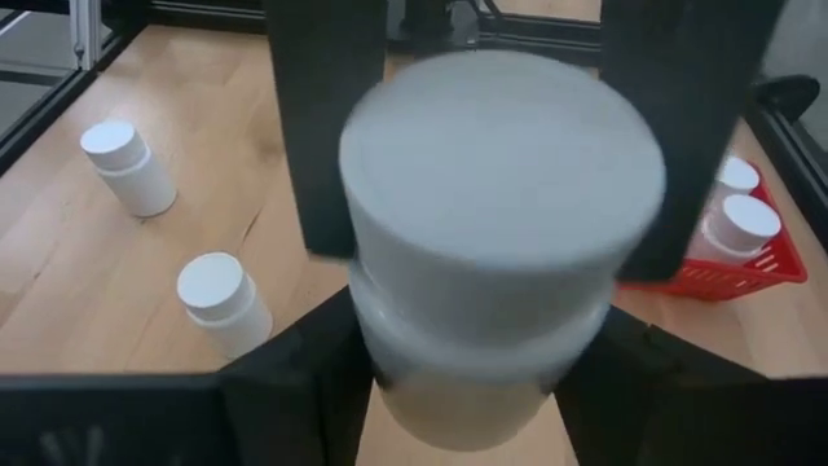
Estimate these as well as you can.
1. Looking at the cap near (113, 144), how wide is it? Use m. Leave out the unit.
0.037
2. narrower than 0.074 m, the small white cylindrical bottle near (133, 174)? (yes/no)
yes
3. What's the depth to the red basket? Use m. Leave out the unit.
0.294
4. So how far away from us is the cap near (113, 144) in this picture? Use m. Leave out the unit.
0.298
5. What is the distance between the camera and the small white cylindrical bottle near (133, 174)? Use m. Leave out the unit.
0.315
